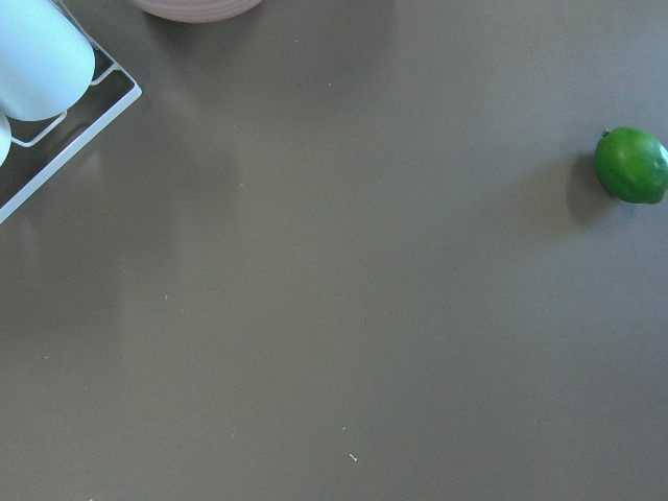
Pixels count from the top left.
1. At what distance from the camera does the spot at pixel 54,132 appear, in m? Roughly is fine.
Approximately 0.40 m
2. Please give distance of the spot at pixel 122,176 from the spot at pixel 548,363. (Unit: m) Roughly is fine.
Approximately 0.39 m
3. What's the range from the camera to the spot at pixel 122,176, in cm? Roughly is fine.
Approximately 40 cm
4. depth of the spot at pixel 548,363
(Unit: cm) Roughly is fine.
Approximately 42 cm
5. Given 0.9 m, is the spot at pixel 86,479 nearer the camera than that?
Yes
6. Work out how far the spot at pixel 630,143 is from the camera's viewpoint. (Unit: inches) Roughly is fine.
Approximately 16 in
